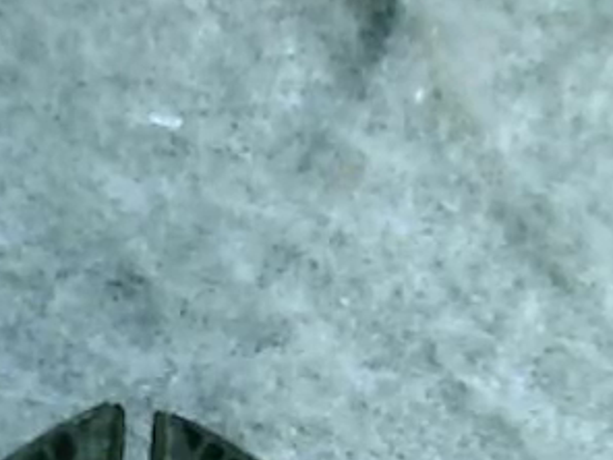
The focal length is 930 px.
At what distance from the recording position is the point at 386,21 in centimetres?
14.7

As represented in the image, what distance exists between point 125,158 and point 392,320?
0.151 feet

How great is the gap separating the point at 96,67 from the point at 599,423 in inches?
3.64

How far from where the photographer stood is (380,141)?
14.4 centimetres

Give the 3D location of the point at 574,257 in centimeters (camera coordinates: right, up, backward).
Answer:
(4.1, -0.4, -14.9)

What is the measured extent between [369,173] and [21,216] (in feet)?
0.17

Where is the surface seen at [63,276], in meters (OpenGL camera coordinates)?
(-0.034, -0.007, -0.130)

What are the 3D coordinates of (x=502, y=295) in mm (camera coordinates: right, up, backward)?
(29, -10, -145)

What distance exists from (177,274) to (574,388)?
6.3cm

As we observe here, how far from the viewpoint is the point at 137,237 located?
0.436ft

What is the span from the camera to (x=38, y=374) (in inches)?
4.99

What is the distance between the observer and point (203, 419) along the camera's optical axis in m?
0.13

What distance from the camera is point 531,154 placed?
0.15 m

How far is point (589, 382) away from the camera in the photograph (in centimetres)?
14.7

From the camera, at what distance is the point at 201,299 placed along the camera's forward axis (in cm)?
13.4

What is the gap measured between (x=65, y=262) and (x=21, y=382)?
0.059 feet

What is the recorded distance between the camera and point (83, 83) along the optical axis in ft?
0.44
